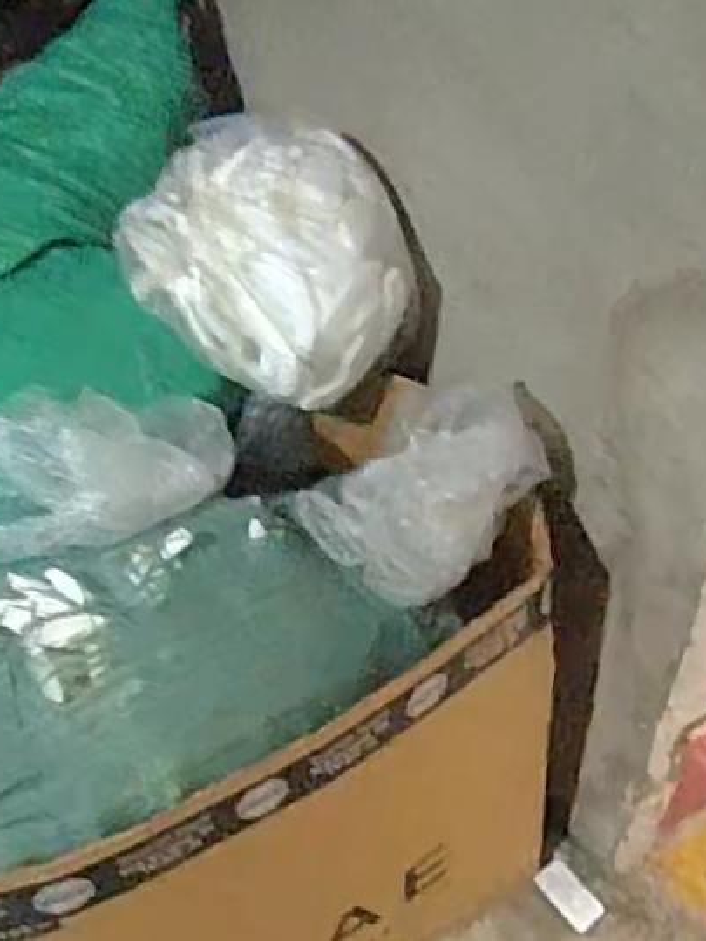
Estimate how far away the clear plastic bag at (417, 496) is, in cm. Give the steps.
Opposite edges: (326, 556), (522, 414)
True size ≈ 27.6 cm
Size in the image = √((522 - 326)² + (556 - 414)²) = 242 px
Focal length ≈ 1020 px
Distance = focal length × true size / size in the image = 1020 × 27.6 / 242 = 116.3 cm
